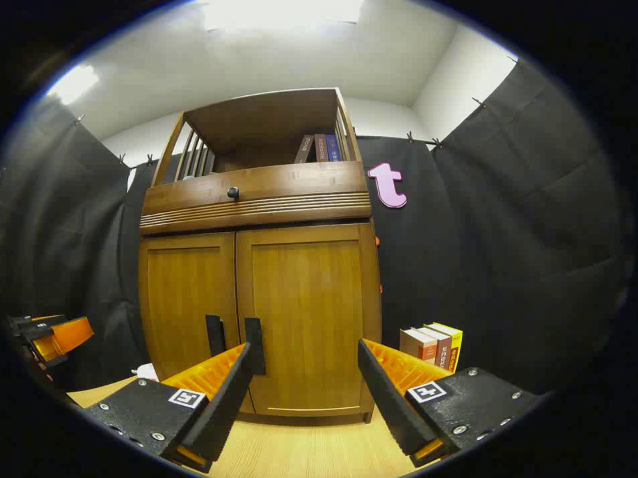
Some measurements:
[request] In this image, which is closer: the spot at column 295, row 371 or the spot at column 452, row 139?
[reply] The spot at column 295, row 371.
[request] In this image, which is closer: the spot at column 297, row 91 or the spot at column 361, row 314?
[reply] The spot at column 361, row 314.
[request] In this image, which is closer: the spot at column 193, row 281 or the spot at column 375, row 177?
[reply] The spot at column 193, row 281.
[request] Tell me if the spot at column 326, row 143 is beyond 40 cm from the camera. Reply YES or NO.
[reply] YES.
[request] Distance of the spot at column 297, row 91 relative to the spot at column 375, row 177? Measure in cm.
[reply] 68.2 cm.
